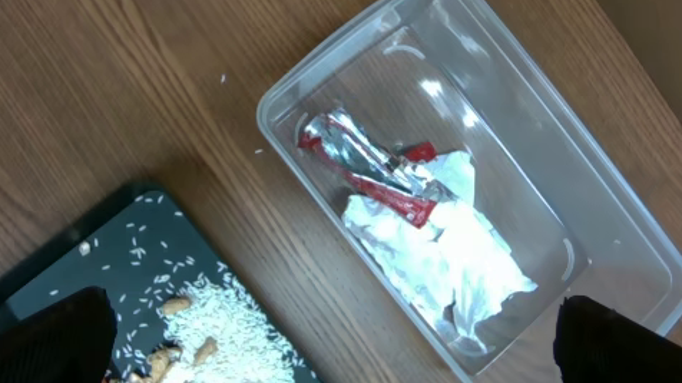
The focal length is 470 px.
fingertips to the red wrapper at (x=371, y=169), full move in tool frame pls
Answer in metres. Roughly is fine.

Measured from the fingertips in the end effector's frame, the red wrapper at (x=371, y=169) lies 0.03 metres to the right, 0.11 metres down and 0.25 metres forward.

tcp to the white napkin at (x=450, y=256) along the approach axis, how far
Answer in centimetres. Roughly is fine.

About 25 centimetres, forward only.

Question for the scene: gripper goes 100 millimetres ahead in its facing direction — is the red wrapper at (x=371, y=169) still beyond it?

yes

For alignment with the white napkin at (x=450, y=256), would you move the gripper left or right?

Right, that's it.

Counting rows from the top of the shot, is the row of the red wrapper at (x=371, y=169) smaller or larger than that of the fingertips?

The row number is smaller for the red wrapper at (x=371, y=169).

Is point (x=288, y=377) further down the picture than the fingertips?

Yes.

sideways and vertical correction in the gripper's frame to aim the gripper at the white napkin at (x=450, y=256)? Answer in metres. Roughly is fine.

Move 0.10 metres to the right and 0.19 metres down.

